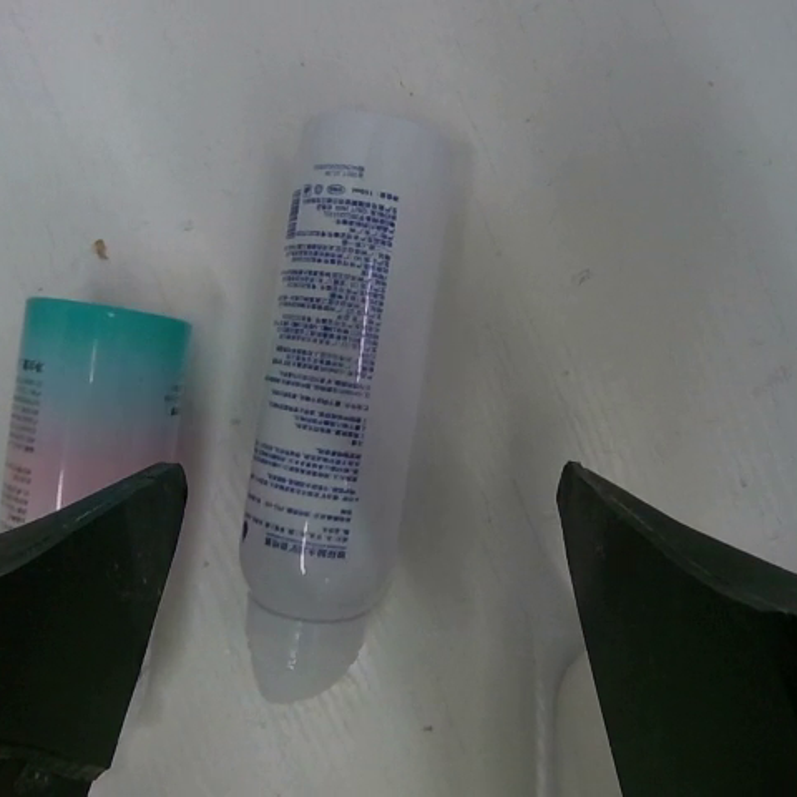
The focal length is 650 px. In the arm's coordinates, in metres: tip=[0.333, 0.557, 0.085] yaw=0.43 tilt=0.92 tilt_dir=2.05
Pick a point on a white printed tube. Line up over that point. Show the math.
White printed tube: pixel (369, 206)
Going straight down, the gripper lands at: (376, 475)
Offset right in the picture: about -0.001 m
Offset up in the picture: about 0.067 m
Picture right, in the arm's axes = (cos(yaw), sin(yaw)) = (cos(0.43), sin(0.43)) = (0.909, 0.417)
Picture up, in the arm's axes = (-sin(yaw), cos(yaw)) = (-0.417, 0.909)
Move = offset right * picture right + offset up * picture up = -0.001 * (0.909, 0.417) + 0.067 * (-0.417, 0.909) = (-0.029, 0.060) m
Goal = tip + move = (0.333, 0.557) + (-0.029, 0.060) = (0.304, 0.617) m
Distance to move = sqrt((-0.029)^2 + 0.060^2) = 0.067 m
Already lined up (within 0.02 m)? 0.067 >= 0.02, so no
